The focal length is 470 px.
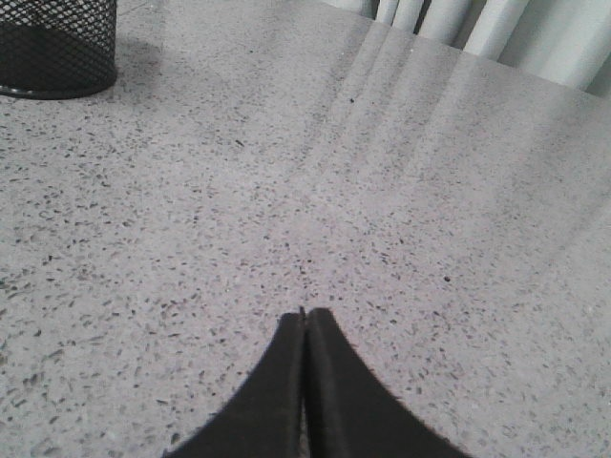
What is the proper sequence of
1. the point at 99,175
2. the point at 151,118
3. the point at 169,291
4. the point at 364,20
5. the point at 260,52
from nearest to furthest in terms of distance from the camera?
the point at 169,291 → the point at 99,175 → the point at 151,118 → the point at 260,52 → the point at 364,20

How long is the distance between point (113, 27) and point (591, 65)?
21.19 inches

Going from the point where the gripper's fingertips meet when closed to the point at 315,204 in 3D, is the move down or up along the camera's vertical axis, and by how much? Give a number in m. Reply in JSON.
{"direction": "up", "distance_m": 0.039}

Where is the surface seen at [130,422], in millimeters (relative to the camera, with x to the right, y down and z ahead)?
(-48, 55, 127)

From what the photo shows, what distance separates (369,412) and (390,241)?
0.512 ft

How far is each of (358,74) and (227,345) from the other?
0.296m

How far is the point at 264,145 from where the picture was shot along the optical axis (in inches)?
10.24

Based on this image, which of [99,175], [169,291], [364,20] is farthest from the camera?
[364,20]

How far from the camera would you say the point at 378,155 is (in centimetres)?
28.9

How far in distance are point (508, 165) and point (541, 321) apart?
152 millimetres

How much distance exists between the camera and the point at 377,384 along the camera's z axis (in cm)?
8.0

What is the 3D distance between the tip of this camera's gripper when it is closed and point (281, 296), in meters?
0.061

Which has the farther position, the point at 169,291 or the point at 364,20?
the point at 364,20

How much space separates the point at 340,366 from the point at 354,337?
89 mm

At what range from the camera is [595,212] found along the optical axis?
31.0 cm

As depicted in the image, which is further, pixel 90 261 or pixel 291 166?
pixel 291 166

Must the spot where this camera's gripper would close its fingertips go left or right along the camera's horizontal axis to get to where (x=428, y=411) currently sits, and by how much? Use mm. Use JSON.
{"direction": "right", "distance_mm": 39}

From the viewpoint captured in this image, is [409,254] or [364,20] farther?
[364,20]

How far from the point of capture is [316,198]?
23.3cm

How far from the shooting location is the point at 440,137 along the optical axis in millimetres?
337

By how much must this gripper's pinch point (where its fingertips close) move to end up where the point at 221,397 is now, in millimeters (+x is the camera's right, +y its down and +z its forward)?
(-27, 21, 22)

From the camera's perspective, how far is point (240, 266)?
18.3 cm

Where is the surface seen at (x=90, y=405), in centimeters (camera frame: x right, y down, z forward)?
(-5.9, 5.0, 12.7)

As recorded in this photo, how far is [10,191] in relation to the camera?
180 millimetres

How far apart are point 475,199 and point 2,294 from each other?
23.7 cm

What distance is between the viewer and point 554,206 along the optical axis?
0.984ft

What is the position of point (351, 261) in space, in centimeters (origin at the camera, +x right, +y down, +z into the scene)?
(1.9, 1.9, 20.4)
